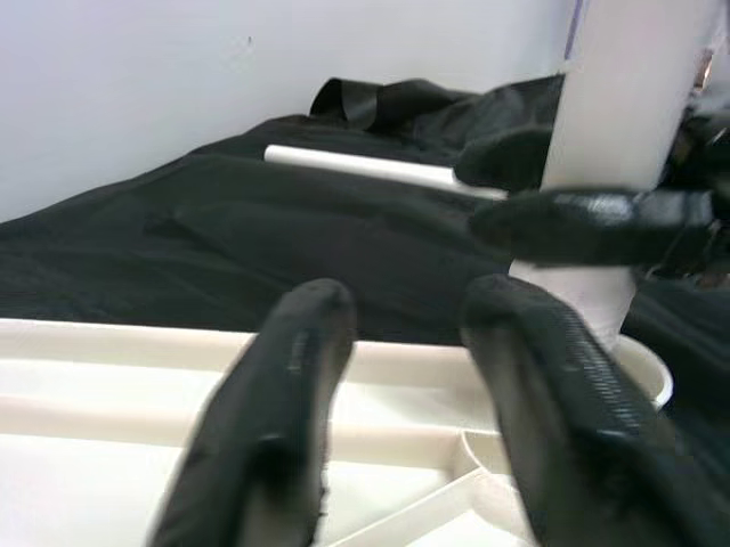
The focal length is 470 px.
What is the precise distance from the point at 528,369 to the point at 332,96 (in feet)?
2.682

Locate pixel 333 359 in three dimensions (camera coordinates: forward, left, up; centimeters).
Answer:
(8.0, 0.6, -1.5)

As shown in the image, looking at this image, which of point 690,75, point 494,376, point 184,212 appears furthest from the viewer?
point 184,212

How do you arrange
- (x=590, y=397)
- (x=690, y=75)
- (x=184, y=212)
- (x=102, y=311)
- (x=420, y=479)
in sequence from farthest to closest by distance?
(x=184, y=212) → (x=102, y=311) → (x=420, y=479) → (x=690, y=75) → (x=590, y=397)

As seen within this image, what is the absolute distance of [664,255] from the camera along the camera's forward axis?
0.514 ft

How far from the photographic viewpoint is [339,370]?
85mm

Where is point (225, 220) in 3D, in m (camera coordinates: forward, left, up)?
(0.457, 0.142, 0.053)

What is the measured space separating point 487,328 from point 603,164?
11.7 cm

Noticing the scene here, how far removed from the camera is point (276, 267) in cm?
39.7

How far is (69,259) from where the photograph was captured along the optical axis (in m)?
0.409

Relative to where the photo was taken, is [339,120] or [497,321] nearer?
[497,321]

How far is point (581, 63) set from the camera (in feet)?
0.535

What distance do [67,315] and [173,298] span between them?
0.077 meters

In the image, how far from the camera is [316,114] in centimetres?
83.5

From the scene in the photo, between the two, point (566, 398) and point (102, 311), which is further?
point (102, 311)

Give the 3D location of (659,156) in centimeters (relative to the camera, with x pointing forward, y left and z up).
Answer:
(16.4, -10.3, 4.2)

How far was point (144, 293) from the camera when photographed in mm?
377

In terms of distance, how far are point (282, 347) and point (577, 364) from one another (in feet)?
0.136

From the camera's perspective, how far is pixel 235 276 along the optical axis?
0.390 meters

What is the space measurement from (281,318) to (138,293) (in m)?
0.347

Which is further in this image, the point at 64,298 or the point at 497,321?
the point at 64,298

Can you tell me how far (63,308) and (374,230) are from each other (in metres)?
0.261

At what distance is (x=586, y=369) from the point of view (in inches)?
2.43
